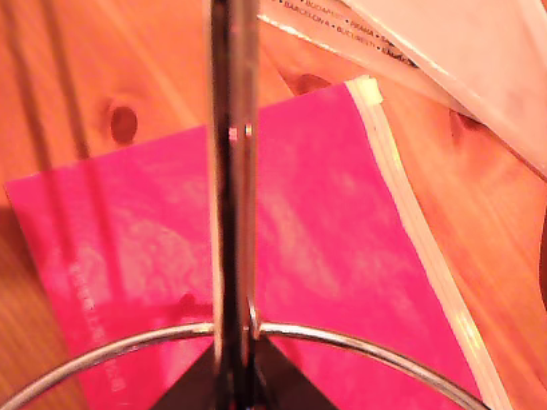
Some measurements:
A string stretched from the spot at pixel <153, 42> to the pink folder at <310, 251> would measure 11.4 cm.
From the camera's viewpoint, the closer of the spot at pixel <488, 245> and the spot at pixel <74, 120> is the spot at pixel <74, 120>.
The distance from the camera to the pink folder at <310, 251> comes out to 26.5 cm.
The straight-line distance between the spot at pixel <74, 120> and the spot at pixel <113, 4> is 5.6 cm.
The depth of the spot at pixel <151, 203> is 24.5 cm.
Looking through the camera, the spot at pixel <153, 42> is about 26.4 cm away.
